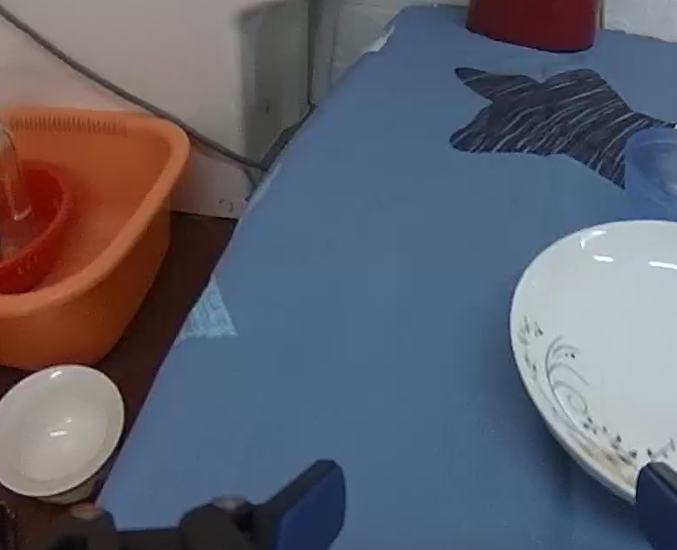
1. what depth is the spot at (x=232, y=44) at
About 0.563 m
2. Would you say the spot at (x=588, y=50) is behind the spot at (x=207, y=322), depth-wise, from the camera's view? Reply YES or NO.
YES
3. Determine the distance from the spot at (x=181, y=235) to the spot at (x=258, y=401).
About 0.421 m
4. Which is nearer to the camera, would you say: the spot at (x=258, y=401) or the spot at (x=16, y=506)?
The spot at (x=258, y=401)
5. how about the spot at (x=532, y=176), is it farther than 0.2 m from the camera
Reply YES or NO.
YES
